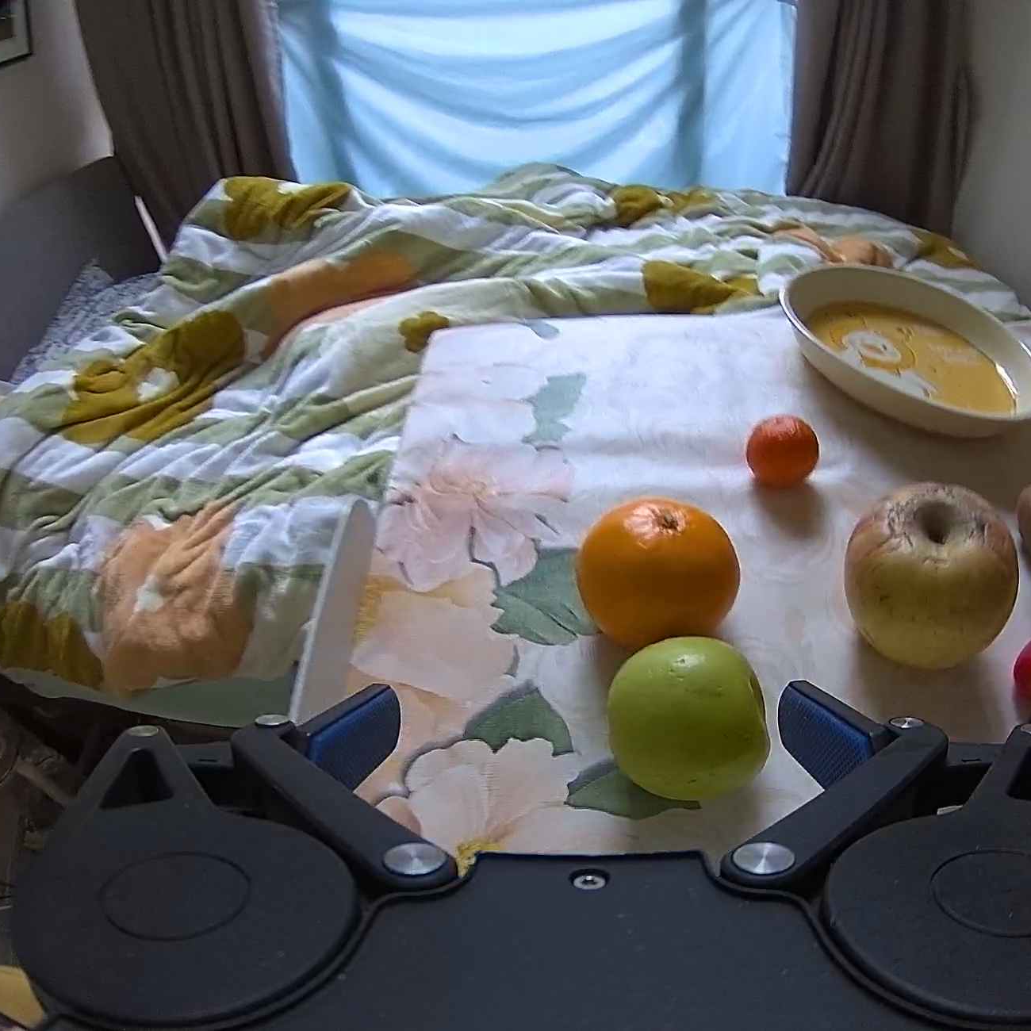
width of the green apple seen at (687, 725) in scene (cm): 4.6
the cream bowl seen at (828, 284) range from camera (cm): 38.4
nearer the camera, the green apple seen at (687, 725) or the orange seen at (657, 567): green apple
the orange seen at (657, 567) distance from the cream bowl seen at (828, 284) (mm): 320
